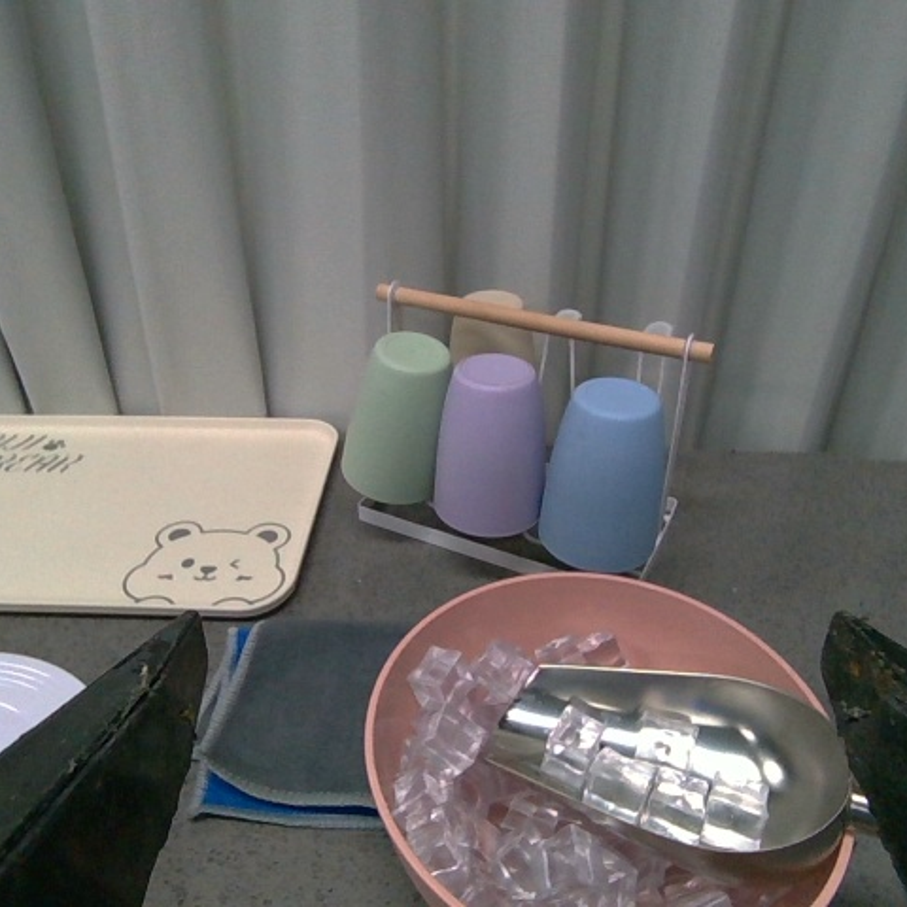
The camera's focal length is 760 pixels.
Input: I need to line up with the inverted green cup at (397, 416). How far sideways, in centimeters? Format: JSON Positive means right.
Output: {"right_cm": -3.6}
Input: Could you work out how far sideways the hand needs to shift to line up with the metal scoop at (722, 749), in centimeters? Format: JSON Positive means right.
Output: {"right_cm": 11.1}
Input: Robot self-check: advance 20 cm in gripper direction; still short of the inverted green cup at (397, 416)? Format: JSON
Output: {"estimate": true}
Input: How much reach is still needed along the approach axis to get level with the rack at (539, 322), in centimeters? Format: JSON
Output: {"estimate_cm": 43.0}
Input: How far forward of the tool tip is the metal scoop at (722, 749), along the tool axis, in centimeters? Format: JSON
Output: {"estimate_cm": 13.6}
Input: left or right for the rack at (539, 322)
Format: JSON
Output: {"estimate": "right"}
